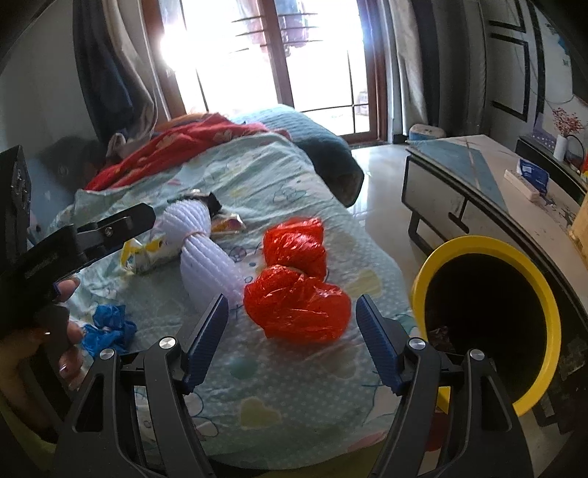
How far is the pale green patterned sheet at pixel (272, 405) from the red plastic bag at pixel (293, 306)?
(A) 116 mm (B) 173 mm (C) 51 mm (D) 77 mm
(D)
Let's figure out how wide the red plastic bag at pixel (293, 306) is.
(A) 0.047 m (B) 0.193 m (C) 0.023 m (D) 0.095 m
(A)
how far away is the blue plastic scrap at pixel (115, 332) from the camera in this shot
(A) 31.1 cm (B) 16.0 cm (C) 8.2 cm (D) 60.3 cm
(B)
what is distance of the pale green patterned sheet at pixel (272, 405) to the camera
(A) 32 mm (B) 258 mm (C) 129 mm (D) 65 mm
(C)
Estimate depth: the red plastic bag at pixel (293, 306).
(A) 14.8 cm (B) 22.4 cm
(A)
